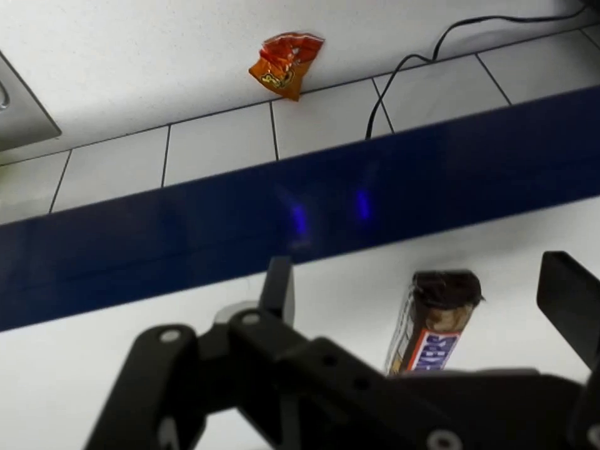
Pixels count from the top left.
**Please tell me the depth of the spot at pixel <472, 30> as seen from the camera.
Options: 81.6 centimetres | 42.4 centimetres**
81.6 centimetres

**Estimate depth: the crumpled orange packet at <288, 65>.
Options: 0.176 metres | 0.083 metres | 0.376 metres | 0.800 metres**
0.800 metres

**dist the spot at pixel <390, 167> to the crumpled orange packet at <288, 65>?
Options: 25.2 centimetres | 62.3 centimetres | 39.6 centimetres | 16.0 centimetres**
62.3 centimetres

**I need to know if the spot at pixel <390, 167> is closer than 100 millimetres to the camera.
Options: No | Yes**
No

